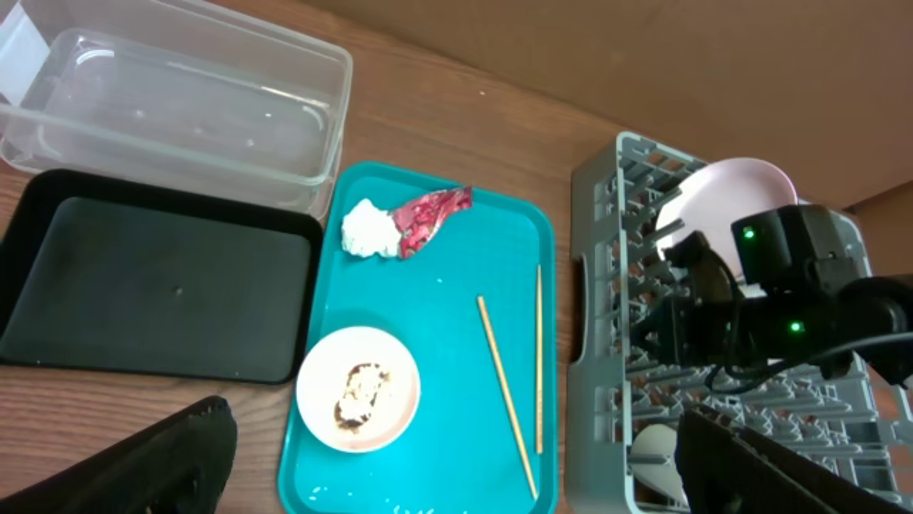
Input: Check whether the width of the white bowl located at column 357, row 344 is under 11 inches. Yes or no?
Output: yes
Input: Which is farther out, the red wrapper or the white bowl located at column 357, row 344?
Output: the red wrapper
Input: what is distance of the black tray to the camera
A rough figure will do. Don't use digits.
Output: eighteen inches
